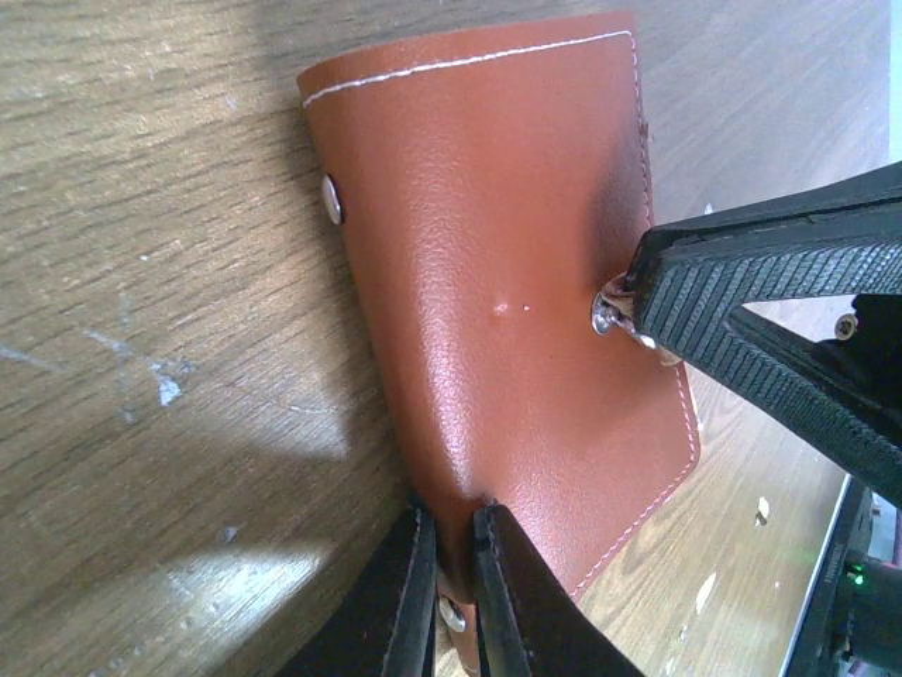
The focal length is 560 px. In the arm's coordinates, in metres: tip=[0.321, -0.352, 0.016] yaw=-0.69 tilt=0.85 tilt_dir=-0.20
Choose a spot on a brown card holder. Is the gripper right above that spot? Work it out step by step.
Brown card holder: pixel (484, 154)
Going straight down, the gripper lands at: (453, 542)
Offset right in the image: about -0.005 m, after correcting for the viewing angle (in raw pixels, the point is right of the landing spot)
Offset up in the image: about 0.062 m
Image right, in the arm's axes = (cos(yaw), sin(yaw)) = (cos(-0.69), sin(-0.69)) = (0.771, -0.637)
Image up, in the arm's axes = (-sin(yaw), cos(yaw)) = (0.637, 0.771)
Move = offset right * image right + offset up * image up = -0.005 * (0.771, -0.637) + 0.062 * (0.637, 0.771) = (0.036, 0.051) m
New position = tip + move = (0.321, -0.352) + (0.036, 0.051) = (0.357, -0.301) m
Length of the move = sqrt(0.036^2 + 0.051^2) = 0.062 m
Lined up (within 0.02 m)? 0.062 >= 0.02, so no
